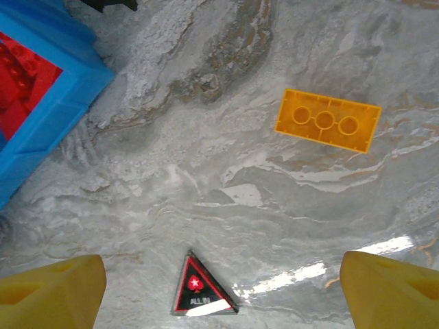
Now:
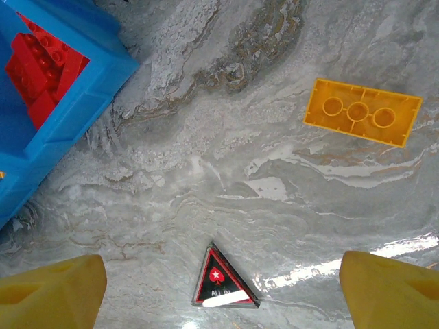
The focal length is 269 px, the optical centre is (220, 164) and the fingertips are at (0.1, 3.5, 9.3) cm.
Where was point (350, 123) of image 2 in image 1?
[318, 131]
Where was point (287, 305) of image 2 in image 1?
[265, 309]
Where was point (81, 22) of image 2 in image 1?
[54, 33]
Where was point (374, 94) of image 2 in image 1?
[339, 104]
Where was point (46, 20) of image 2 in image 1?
[17, 31]
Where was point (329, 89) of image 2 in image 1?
[297, 99]
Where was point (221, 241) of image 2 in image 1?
[199, 249]
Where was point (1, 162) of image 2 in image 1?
out of view
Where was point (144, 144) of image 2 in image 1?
[120, 153]
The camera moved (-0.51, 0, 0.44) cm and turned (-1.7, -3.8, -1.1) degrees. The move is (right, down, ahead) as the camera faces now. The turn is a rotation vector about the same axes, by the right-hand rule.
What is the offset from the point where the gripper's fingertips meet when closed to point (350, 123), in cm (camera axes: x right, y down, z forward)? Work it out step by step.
Match in image 1: (318, 131)
Lens distortion: small
Without the rotation = (318, 131) rotated by (1.7, 3.8, 1.1) degrees = (340, 124)
Disparity in x = 340 - 350 = -10 px
Pixels from centre = 340 - 220 = 120 px
Depth = (focal length · move right - pixels from centre · move ahead) / disparity = (269 · (-0.51) - 120 · 0.44) / (-10) = (-137.19 - 52.8) / (-10) = -189.99 / (-10) = 19.0 cm
Right of the camera = (x - centre x) · depth / focal length = (350 - 220) · 19.0 / 269 = 9.2 cm
Down from the camera = (y - centre y) · depth / focal length = (123 - 164) · 19.0 / 269 = -2.9 cm
From the fingertips = (right, down, depth) - fingertips = (9.2, -2.9, 19.0) - (0.1, 3.5, 9.3) = (9.1, -6.4, 9.7) cm
If I closed now, would that point be between the fingertips? no
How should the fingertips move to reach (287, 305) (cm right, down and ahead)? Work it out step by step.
Match in image 1: (265, 309)
Lens distortion: small
Without the rotation = (265, 309) rotated by (1.7, 3.8, 1.1) degrees = (280, 302)
Disparity in x = 280 - 287 = -7 px, too small to triangulate
Depth ≈ 23.0 cm
Right of the camera ≈ 5.8 cm
Down from the camera ≈ 12.2 cm
From the fingertips = (right, down, depth) - fingertips = (5.8, 12.2, 23.0) - (0.1, 3.5, 9.3) = (5.7, 8.7, 13.7) cm
If I closed now, would that point be between the fingertips? no
